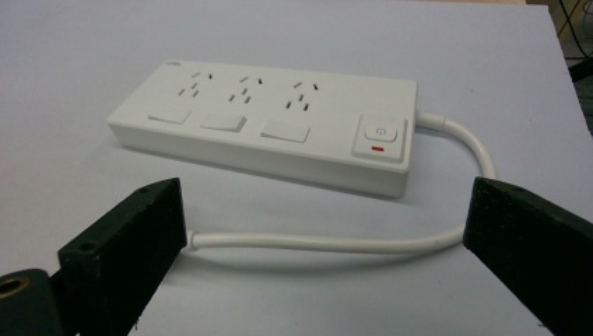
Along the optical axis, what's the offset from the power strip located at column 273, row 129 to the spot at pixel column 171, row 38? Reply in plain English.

The spot at pixel column 171, row 38 is farther from the camera than the power strip located at column 273, row 129 by 15.7 centimeters.

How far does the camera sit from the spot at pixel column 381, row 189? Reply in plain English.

The range from the camera to the spot at pixel column 381, row 189 is 17.9 centimeters.

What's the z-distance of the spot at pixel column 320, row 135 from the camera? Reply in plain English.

The camera is separated from the spot at pixel column 320, row 135 by 18.7 centimeters.

